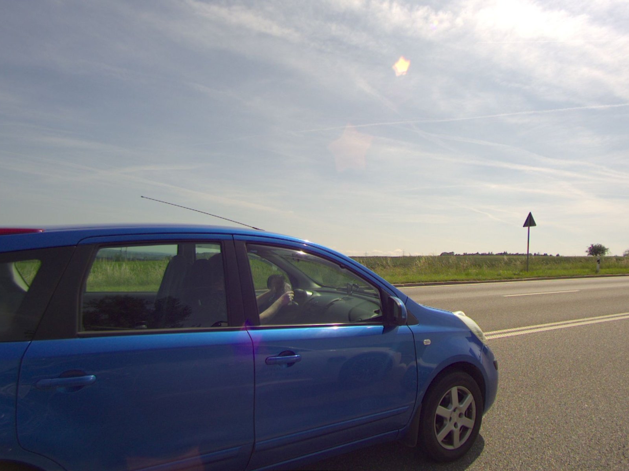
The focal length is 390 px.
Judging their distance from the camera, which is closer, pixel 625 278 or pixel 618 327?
pixel 618 327

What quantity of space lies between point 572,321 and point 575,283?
361 inches

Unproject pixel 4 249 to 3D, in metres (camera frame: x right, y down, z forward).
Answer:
(-1.34, 0.06, 1.68)

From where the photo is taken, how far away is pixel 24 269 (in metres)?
1.61

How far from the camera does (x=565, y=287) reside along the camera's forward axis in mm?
13278

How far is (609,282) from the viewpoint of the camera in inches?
614

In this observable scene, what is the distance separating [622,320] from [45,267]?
30.9 feet

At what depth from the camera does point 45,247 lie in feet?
6.58

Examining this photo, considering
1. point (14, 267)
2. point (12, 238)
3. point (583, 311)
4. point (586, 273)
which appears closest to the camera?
point (14, 267)

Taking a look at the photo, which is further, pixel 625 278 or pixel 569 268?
pixel 569 268

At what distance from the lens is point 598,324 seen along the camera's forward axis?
717 centimetres

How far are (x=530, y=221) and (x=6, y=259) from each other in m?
21.8

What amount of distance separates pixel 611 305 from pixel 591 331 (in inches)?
155

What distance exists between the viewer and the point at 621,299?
34.8ft

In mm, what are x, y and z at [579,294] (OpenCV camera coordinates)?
(7917, 1690, 11545)

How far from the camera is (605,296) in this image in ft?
36.4

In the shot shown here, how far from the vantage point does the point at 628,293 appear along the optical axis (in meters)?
12.1

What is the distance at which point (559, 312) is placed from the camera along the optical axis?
843cm

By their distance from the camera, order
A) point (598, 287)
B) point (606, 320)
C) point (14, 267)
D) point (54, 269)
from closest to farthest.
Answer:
point (14, 267)
point (54, 269)
point (606, 320)
point (598, 287)

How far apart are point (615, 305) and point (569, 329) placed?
398 centimetres

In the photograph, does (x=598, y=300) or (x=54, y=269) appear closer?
(x=54, y=269)

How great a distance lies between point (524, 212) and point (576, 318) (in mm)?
13750

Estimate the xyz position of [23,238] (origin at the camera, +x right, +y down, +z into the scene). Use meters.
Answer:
(-1.57, 0.01, 2.09)
